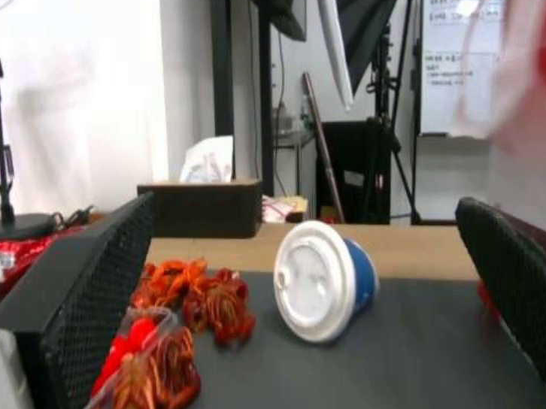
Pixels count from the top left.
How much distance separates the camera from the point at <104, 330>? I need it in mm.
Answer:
89
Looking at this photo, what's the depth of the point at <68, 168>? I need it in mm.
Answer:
866
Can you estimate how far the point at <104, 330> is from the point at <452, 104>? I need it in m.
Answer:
2.567
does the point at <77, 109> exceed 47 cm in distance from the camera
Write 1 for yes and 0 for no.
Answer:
1
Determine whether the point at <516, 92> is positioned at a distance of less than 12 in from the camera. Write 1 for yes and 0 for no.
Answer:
1
